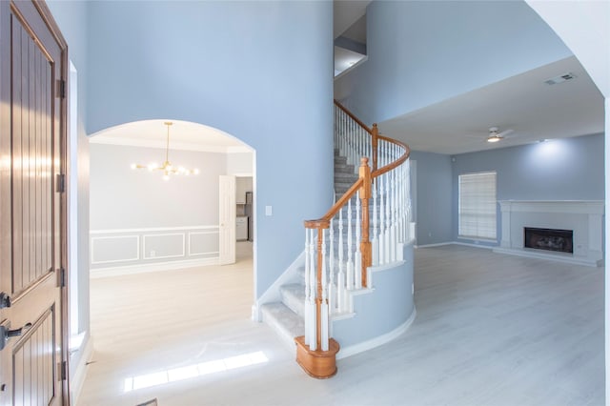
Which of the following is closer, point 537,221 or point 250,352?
point 250,352

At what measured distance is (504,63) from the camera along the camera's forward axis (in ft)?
11.4

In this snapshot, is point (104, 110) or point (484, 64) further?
point (484, 64)

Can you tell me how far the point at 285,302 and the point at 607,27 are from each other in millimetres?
3309

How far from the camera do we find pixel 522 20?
3334mm

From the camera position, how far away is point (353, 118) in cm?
513

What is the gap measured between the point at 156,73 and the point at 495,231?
8674 mm

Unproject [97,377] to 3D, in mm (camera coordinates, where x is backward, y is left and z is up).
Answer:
(-2348, 1663, -1403)

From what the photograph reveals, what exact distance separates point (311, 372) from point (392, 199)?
181 cm

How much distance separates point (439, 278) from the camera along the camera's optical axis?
16.8ft

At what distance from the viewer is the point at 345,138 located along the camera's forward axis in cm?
522

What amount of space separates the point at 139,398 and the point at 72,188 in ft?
5.43

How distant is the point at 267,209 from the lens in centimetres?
354

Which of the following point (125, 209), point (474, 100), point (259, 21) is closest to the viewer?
point (259, 21)

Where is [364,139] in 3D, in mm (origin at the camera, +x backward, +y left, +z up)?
(-5004, -1019, 1084)

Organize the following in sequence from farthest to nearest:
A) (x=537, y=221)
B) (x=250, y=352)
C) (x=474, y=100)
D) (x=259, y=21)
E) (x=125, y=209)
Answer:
(x=537, y=221) > (x=125, y=209) > (x=474, y=100) > (x=259, y=21) > (x=250, y=352)

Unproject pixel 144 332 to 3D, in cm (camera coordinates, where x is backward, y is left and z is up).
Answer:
(-316, 173, -139)

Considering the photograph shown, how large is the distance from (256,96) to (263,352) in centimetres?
279

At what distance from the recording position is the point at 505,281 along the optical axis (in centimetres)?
494

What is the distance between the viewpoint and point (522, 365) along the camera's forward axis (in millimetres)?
2463

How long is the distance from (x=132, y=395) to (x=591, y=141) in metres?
8.97

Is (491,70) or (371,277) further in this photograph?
(491,70)

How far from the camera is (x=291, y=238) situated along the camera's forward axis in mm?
3697
